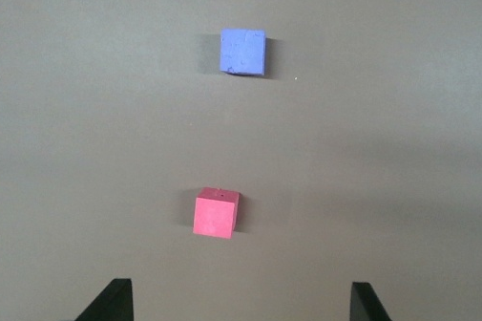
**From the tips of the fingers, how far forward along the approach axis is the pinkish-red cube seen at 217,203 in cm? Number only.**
39.7

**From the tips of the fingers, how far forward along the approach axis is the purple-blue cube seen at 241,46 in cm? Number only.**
37.3

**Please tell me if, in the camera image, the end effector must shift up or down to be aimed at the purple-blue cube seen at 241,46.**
up

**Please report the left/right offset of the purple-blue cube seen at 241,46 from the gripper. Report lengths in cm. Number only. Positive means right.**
-2.3

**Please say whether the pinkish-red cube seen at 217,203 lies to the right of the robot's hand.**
no

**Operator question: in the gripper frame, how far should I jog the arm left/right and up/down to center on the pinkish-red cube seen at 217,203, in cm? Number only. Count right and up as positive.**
(-6.4, -3.5)

